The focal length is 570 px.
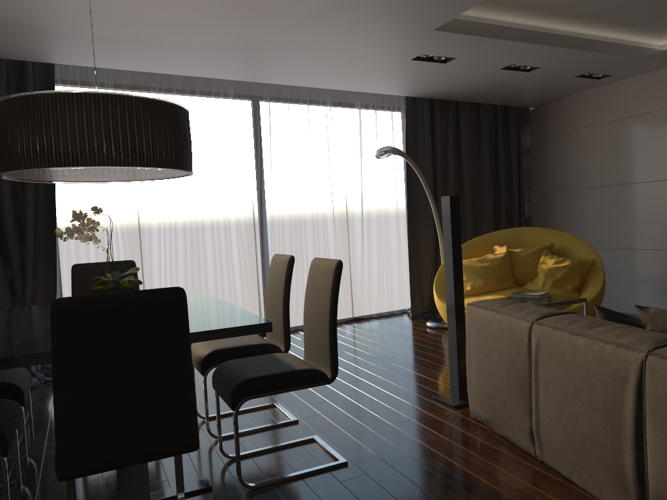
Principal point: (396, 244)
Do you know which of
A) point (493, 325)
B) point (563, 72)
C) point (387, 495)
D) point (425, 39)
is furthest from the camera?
point (563, 72)

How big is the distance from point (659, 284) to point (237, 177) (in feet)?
14.5

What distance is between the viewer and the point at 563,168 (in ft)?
22.8

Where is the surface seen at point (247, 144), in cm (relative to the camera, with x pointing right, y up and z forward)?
(-152, 102, 583)

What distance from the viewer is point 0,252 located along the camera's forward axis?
461 centimetres

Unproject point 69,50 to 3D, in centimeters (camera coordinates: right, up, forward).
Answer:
(-239, 142, 420)

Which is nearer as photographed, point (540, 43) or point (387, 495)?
point (387, 495)

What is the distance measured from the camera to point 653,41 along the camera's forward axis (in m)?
5.37

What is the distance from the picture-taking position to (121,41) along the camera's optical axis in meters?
4.07

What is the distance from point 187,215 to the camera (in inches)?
216

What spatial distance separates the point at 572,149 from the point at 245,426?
506 centimetres

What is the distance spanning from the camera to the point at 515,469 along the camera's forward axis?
2.56 m

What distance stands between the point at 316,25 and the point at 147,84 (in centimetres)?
223

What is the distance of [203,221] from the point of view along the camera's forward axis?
5634 millimetres

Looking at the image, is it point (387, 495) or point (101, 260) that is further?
point (101, 260)

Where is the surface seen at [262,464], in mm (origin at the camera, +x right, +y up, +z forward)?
(-643, -1058, 2750)

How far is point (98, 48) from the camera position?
419cm

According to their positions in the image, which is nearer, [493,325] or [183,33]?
[493,325]

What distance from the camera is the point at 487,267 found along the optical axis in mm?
5200

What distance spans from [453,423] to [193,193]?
142 inches

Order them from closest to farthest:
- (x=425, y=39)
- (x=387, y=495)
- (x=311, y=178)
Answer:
(x=387, y=495) < (x=425, y=39) < (x=311, y=178)

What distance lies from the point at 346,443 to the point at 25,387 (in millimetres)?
1577

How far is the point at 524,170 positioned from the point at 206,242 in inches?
162
